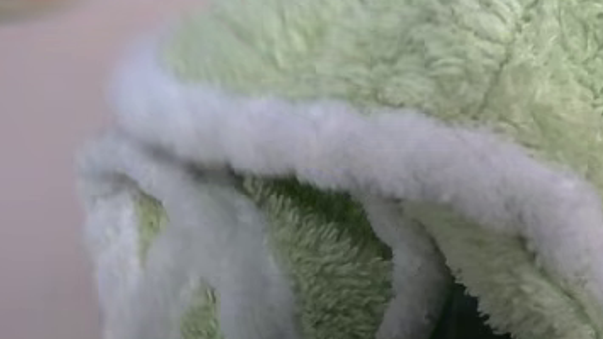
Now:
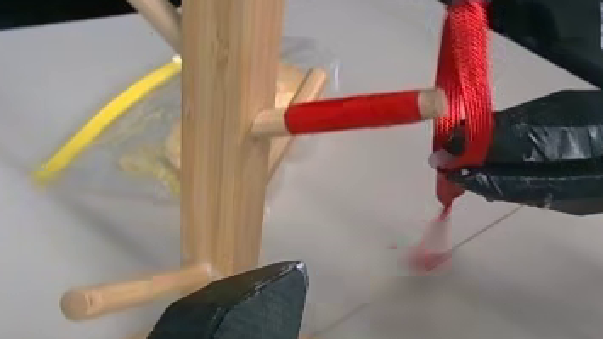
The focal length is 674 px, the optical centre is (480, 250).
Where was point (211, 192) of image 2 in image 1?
out of view
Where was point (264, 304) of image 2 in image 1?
on the gripper
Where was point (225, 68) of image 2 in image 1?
out of view
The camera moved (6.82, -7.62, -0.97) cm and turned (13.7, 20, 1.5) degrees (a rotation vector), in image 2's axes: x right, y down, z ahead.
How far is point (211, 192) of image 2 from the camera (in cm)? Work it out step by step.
Same point in image 1: out of view, so can't triangulate
Depth ≈ 21.7 cm
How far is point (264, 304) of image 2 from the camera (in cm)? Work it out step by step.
Same point in image 1: it moves with the camera, so can't triangulate
Depth ≈ 8.4 cm
